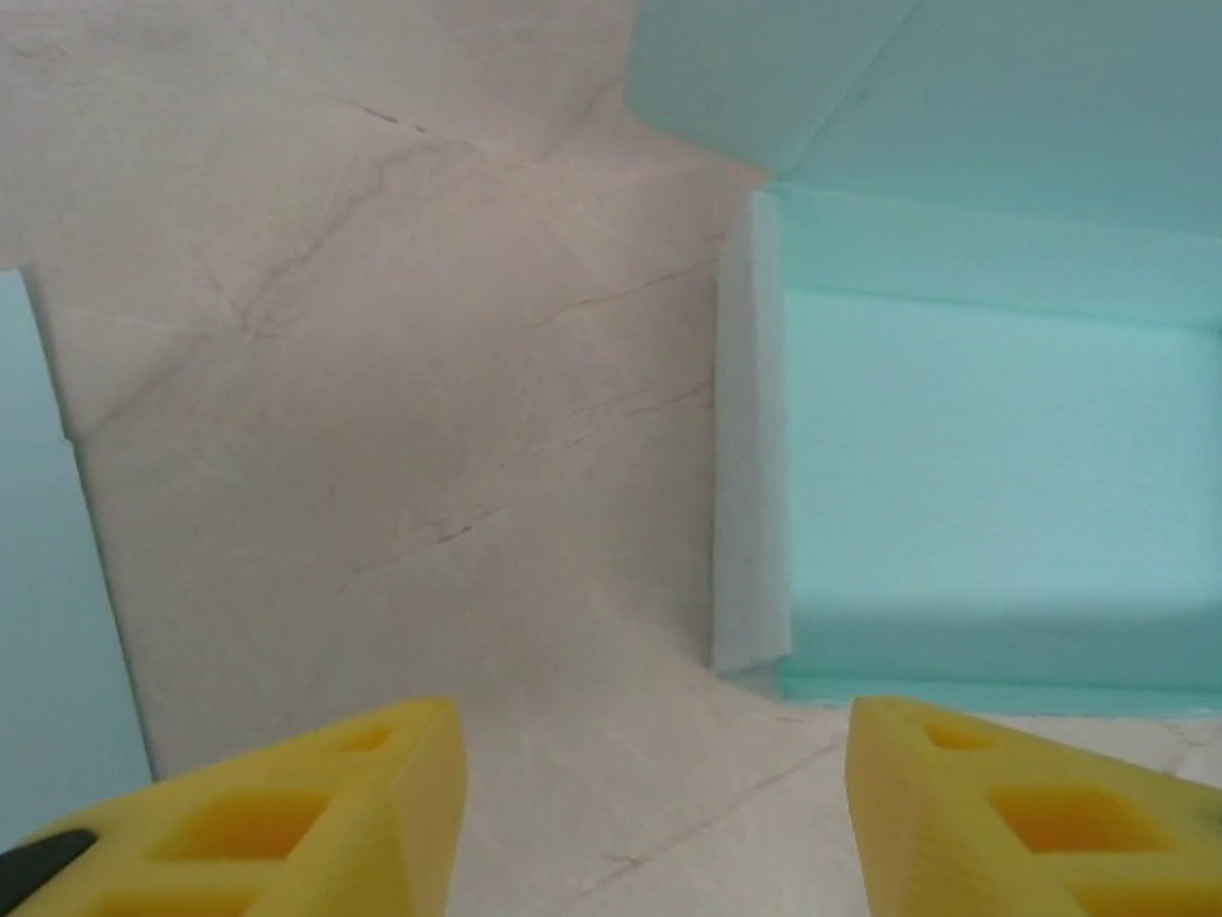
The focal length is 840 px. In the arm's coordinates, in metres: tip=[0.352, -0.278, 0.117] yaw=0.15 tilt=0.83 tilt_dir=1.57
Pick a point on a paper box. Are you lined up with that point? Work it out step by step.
Paper box: pixel (1001, 487)
Going straight down, the gripper lands at: (584, 744)
Gap right in the picture ~ 0.104 m
Gap up in the picture ~ 0.060 m
Picture right, in the arm's axes = (cos(yaw), sin(yaw)) = (cos(0.15), sin(0.15)) = (0.989, 0.149)
Picture up, in the arm's axes = (-sin(yaw), cos(yaw)) = (-0.149, 0.989)
Move = gap right * picture right + gap up * picture up = 0.104 * (0.989, 0.149) + 0.060 * (-0.149, 0.989) = (0.094, 0.075) m
Target = tip + move = (0.352, -0.278) + (0.094, 0.075) = (0.446, -0.203) m
Length of the move = sqrt(0.094**2 + 0.075**2) = 0.120 m
Lined up (within 0.02 m)? 0.120 >= 0.02, so no
